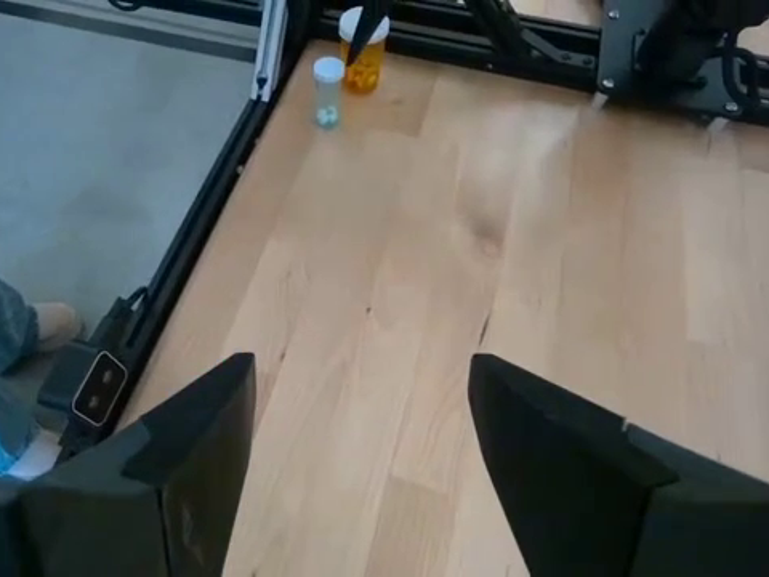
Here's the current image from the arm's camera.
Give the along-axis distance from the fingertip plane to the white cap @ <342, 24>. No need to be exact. 0.42 meters
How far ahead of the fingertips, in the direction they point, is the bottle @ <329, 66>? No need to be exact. 0.39 meters
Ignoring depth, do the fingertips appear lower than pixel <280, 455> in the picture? no
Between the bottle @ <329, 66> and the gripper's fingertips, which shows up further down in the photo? the gripper's fingertips
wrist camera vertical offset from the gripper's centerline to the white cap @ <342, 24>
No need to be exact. 0.11 meters up
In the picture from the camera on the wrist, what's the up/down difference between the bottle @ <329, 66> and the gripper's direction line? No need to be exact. 0.08 meters up
